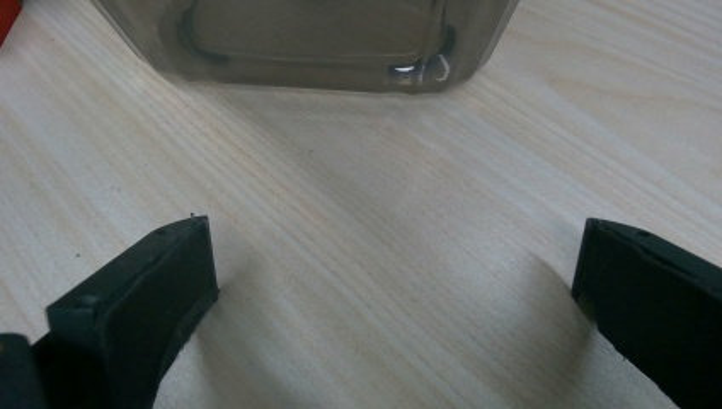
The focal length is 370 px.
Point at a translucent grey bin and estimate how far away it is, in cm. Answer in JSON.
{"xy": [399, 46], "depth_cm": 13.8}
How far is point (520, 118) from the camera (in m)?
0.124
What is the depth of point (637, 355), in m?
0.069
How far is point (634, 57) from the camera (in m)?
0.137
